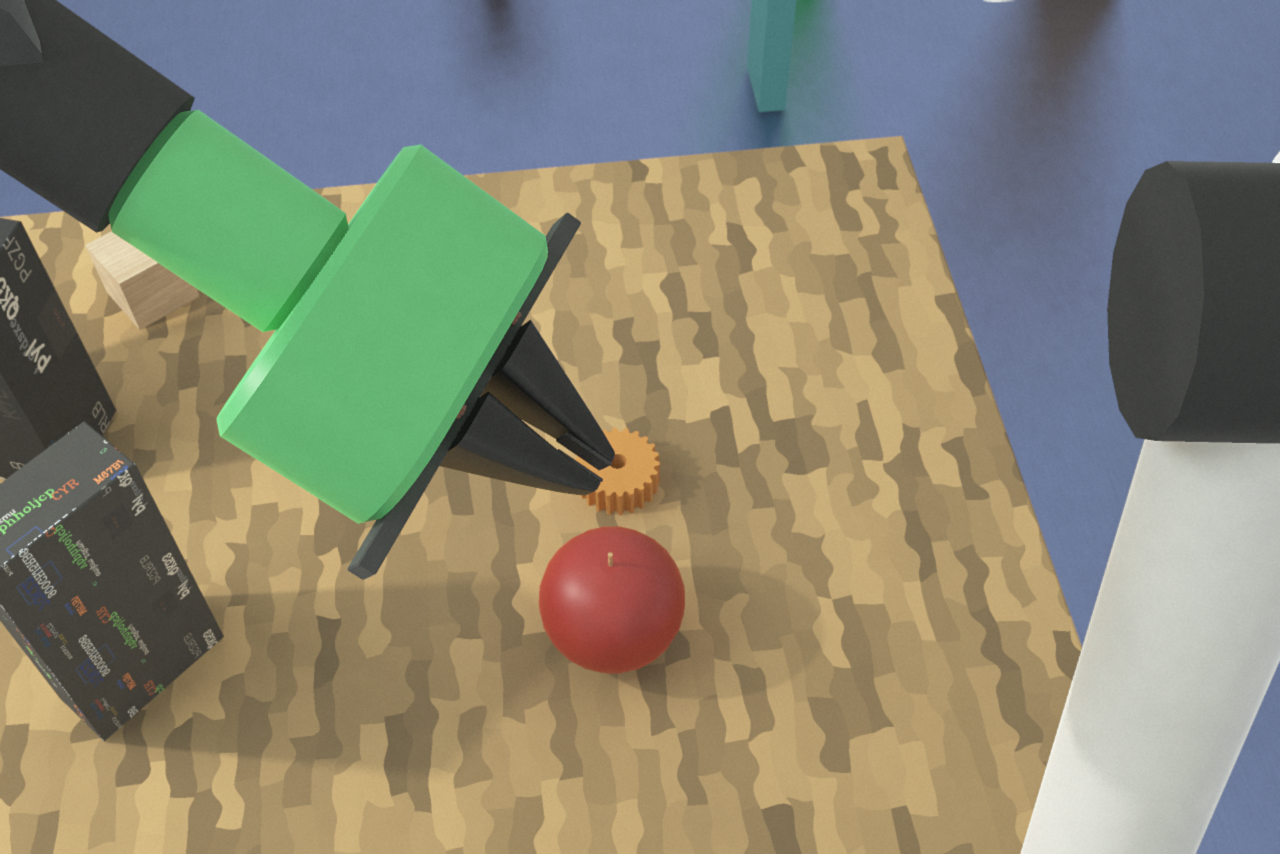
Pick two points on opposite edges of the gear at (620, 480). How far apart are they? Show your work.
Actual size ≈ 5.2 cm
Endpoints: (612, 429), (625, 510)
Apparent size = √((625 − 612)² + (510 − 429)²) = 82 px
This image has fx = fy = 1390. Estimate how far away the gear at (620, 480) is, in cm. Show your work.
Distance = focal length × actual size / apparent size = 1390 × 5.2 / 82 = 88.1 cm
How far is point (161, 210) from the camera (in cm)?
37.2
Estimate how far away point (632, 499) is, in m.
0.846
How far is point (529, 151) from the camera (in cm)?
219.9
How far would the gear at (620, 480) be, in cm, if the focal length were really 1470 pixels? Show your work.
Distance = focal length × actual size / apparent size = 1470 × 5.2 / 82 = 93.2 cm
